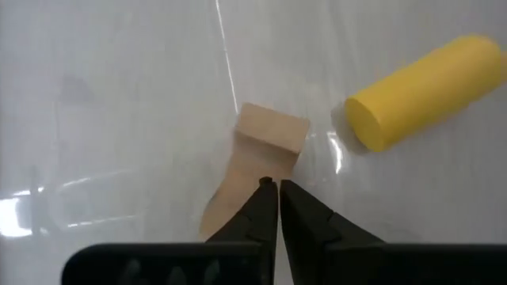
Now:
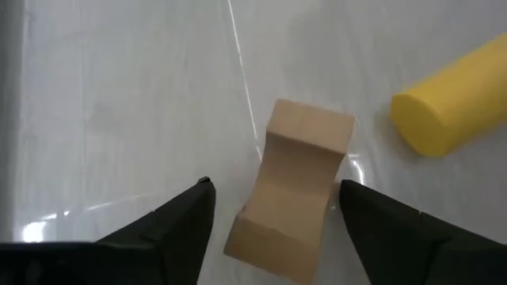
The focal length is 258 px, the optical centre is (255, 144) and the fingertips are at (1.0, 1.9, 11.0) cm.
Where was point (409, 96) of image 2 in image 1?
[356, 100]
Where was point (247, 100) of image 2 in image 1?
[230, 82]
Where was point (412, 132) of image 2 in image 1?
[360, 129]
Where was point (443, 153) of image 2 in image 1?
[382, 148]
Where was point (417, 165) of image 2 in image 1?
[367, 155]
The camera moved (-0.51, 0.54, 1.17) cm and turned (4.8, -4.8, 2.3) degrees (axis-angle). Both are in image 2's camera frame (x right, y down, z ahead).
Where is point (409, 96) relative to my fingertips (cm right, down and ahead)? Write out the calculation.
In image 1: (356, 100)
Lens distortion: small
With the camera's turn undone = (356, 100) rotated by (-4.8, 4.8, -2.3) degrees = (379, 116)
Disparity in x = 379 − 409 = -30 px
Pixels from centre = 379 − 255 = 124 px
Depth = (focal length × move right − pixels from centre × move ahead) / disparity = (258 × (-0.51) − 124 × 1.17) / (-30) = (-131.58 − 145.08) / (-30) = -276.66 / (-30) = 9.2 cm
Right of the camera = (x − centre x) × depth / focal length = (409 − 255) × 9.2 / 258 = 5.5 cm
Down from the camera = (y − centre y) × depth / focal length = (96 − 144) × 9.2 / 258 = -1.7 cm
Offset = (right, down, depth) − fingertips = (5.5, -1.7, 9.2) − (1.0, 1.9, 11.0) = (4.5, -3.6, -1.8) cm
Would the fingertips close on that exact spot? no
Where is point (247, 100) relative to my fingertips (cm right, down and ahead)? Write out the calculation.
In image 1: (230, 82)
Lens distortion: small
With the camera's turn undone = (230, 82) rotated by (-4.8, 4.8, -2.3) degrees = (250, 105)
Disparity in y = 105 − 100 = 5 px, too small to triangulate
Estimated depth ≈ 12.9 cm
Right of the camera = (x − centre x) × depth / focal length = (247 − 255) × 12.9 / 258 = -0.4 cm
Down from the camera = (y − centre y) × depth / focal length = (100 − 144) × 12.9 / 258 = -2.2 cm
Offset = (right, down, depth) − fingertips = (-0.4, -2.2, 12.9) − (1.0, 1.9, 11.0) = (-1.4, -4.1, 1.9) cm
Would the fingertips close on that exact spot? no
